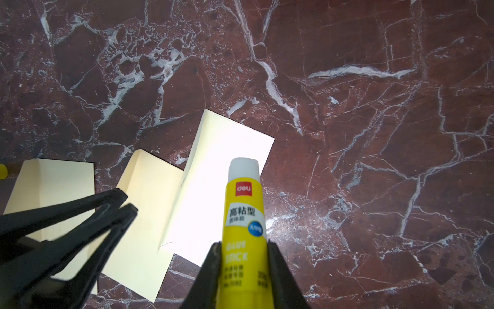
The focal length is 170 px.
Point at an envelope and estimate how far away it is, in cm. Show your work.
Location: (225, 139)
Endpoints: (186, 258), (240, 123)
Size in the image = sqrt((240 - 186)**2 + (258 - 123)**2) = 145 px
Real size ~ 22.0 cm
Depth = focal length * real size / size in the image = 170 * 22.0 / 145 = 25.8 cm
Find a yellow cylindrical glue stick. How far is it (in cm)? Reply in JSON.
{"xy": [244, 284], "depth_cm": 6.9}
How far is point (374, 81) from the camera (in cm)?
22.9
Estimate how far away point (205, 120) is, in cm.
26.0
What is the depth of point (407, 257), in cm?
24.2
